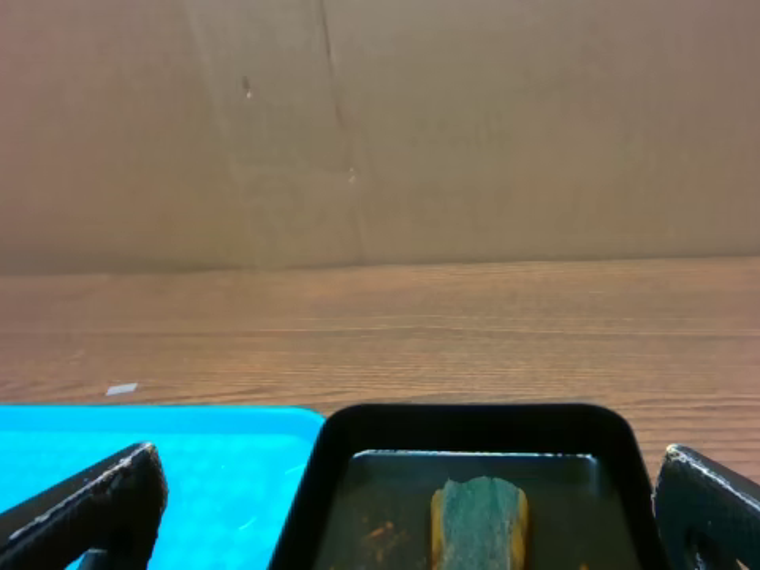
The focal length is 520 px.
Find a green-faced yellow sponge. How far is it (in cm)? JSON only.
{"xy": [480, 507], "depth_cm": 27.8}
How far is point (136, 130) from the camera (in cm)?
62.4
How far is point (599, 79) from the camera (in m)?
0.524
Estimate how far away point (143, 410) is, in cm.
40.9
